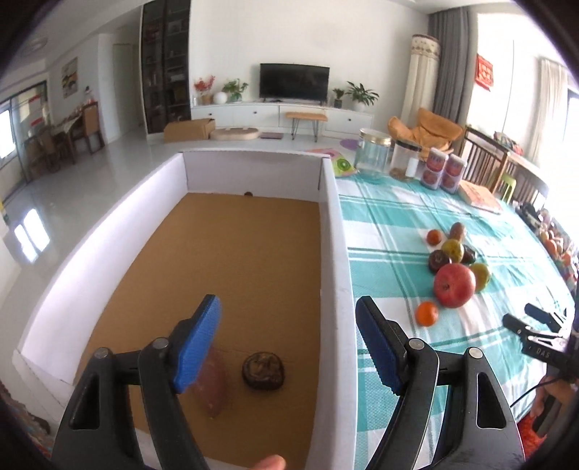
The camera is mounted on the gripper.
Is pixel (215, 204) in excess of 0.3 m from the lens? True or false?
True.
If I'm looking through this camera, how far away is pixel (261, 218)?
38.6 cm.
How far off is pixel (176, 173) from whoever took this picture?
38.6 cm.
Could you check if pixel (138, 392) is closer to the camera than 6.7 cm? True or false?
False.
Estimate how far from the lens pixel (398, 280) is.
30.8 cm.
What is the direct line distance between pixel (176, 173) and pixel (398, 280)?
That's roughly 43.6 cm.
